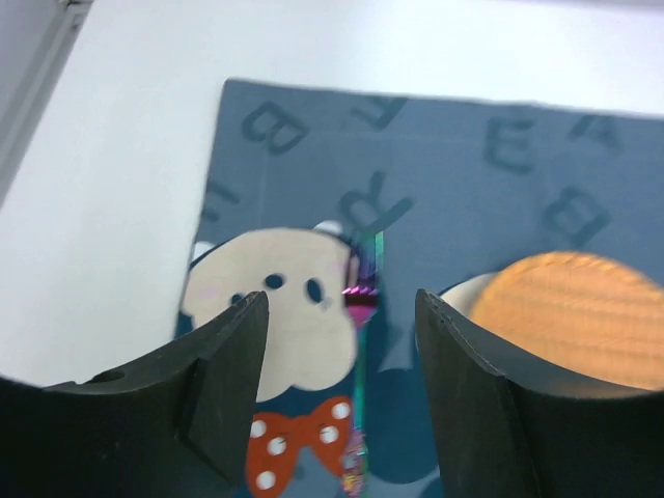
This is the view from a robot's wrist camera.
camera-nearest of pixel column 604, row 341 and pixel column 485, row 359: pixel column 485, row 359
pixel column 31, row 204 vs pixel column 597, row 127 closest: pixel column 31, row 204
depth reading for pixel column 525, row 174: 13.9 in
farther from lens, pixel column 516, row 139 or pixel column 472, row 319: pixel column 516, row 139
dist pixel column 485, row 359 to pixel column 525, row 174: 12.4 in
